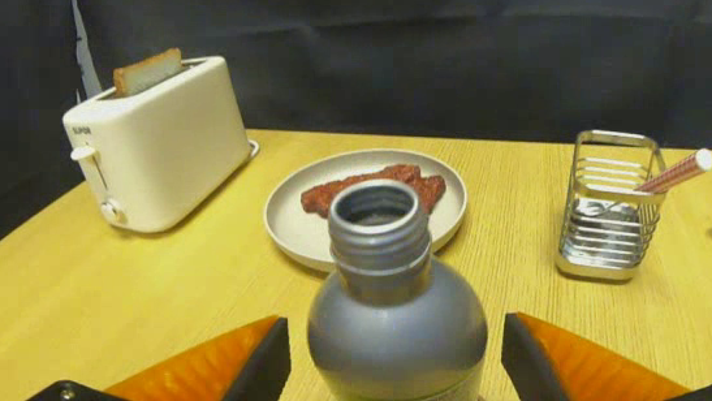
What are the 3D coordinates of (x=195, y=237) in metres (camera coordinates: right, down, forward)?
(-0.179, 0.050, 0.451)

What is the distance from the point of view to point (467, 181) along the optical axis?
0.44 metres

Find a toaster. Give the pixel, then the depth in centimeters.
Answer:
(159, 143), 42.1 centimeters

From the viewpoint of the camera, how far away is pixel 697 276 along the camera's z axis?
26.3cm

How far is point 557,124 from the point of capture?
0.61 metres

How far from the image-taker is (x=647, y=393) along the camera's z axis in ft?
0.27

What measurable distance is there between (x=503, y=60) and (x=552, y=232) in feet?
1.21

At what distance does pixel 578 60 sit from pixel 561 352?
0.58 metres

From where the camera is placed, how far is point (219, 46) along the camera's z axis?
74.7 centimetres

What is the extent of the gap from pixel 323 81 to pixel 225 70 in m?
0.25

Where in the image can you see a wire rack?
(608, 206)

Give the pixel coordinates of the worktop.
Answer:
(81,297)

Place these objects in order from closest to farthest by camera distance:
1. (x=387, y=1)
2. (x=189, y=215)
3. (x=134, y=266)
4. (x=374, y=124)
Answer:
(x=134, y=266) < (x=189, y=215) < (x=387, y=1) < (x=374, y=124)

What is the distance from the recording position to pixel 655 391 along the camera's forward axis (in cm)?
8.1

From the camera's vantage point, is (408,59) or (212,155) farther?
(408,59)

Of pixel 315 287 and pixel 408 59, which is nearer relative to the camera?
pixel 315 287

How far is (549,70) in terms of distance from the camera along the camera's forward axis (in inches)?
22.26

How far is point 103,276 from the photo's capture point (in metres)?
0.40

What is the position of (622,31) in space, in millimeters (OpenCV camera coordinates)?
(385, -275, 485)

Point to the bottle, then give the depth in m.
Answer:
[397, 331], 0.114 m

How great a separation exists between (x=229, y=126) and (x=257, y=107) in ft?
0.93

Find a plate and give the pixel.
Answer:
(309, 224)
